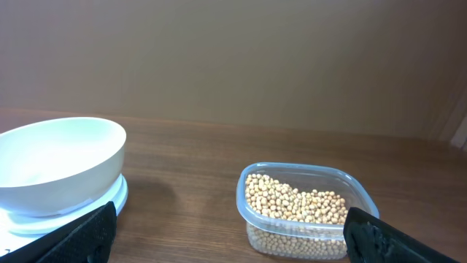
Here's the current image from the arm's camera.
Question: How far past the fingertips, in the pointing direction, is the white bowl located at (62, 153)?
Answer: Estimated 0.242 metres.

Question: Hey, is the white kitchen scale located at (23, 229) within 0.57 metres of your fingertips right now? True or false?
Answer: true

Question: Sideways, where's the white bowl compared to the fingertips?
Answer: Close to 0.262 metres left.

